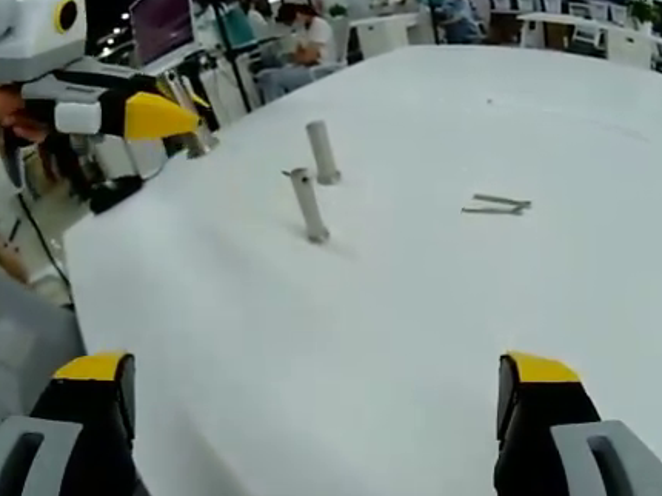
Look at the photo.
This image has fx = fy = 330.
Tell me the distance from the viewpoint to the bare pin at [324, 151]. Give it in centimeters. ~32 centimeters.
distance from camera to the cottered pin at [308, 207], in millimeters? ~246 millimeters.
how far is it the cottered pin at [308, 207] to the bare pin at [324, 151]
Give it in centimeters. ~10 centimeters.
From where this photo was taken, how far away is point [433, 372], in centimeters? ~16 centimeters.
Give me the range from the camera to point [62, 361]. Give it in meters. ~0.20 meters.
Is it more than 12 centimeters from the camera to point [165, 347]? Yes.
